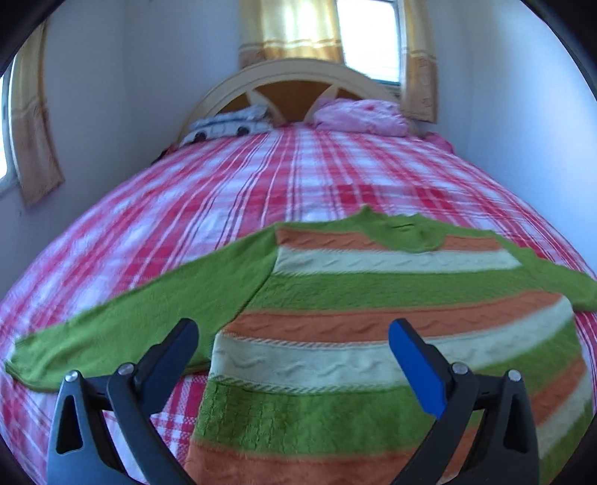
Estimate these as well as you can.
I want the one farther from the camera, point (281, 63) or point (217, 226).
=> Point (281, 63) is farther.
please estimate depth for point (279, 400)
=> Maybe 13.7 cm.
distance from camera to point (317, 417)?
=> Estimated at 12.2 cm.
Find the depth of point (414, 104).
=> 124.8 cm.
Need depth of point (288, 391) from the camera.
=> It's roughly 14.2 cm from the lens.
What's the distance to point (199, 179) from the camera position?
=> The depth is 55.9 cm.
